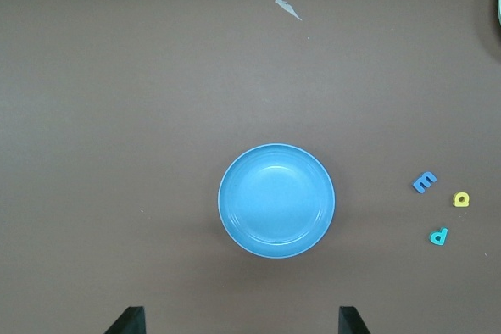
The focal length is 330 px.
**Question:** How much more forward travel do the fingers need to be level with the blue plate at <276, 200>? [millimetres] Number only.
**Answer:** 410

**Question:** Shift the hand to face the blue plate at <276, 200>: how much over and up or down? [millimetres]
**Answer:** right by 32; up by 7

